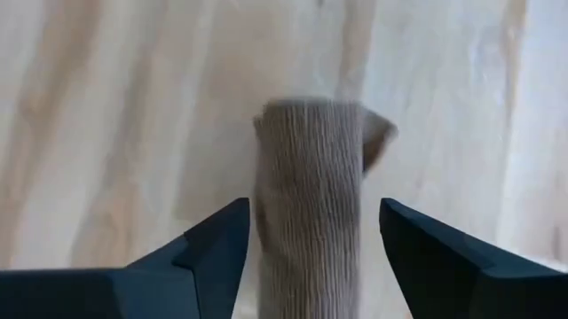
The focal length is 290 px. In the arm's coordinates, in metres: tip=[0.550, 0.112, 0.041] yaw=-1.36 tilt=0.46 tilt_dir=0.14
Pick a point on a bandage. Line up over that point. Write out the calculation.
Bandage: at (311, 195)
Going straight down, the gripper lands at: (317, 209)
Offset right in the picture: about -0.003 m
Offset up in the picture: about 0.005 m
Picture right, in the arm's axes = (cos(yaw), sin(yaw)) = (cos(-1.36), sin(-1.36)) = (0.209, -0.978)
Picture up, in the arm's axes = (-sin(yaw), cos(yaw)) = (0.978, 0.209)
Move = offset right * picture right + offset up * picture up = -0.003 * (0.209, -0.978) + 0.005 * (0.978, 0.209) = (0.004, 0.004) m
Target = tip + move = (0.550, 0.112) + (0.004, 0.004) = (0.554, 0.116) m
Distance to move = sqrt(0.004^2 + 0.004^2) = 0.006 m
Lined up before moving (within 0.02 m)? 0.006 < 0.02, so yes
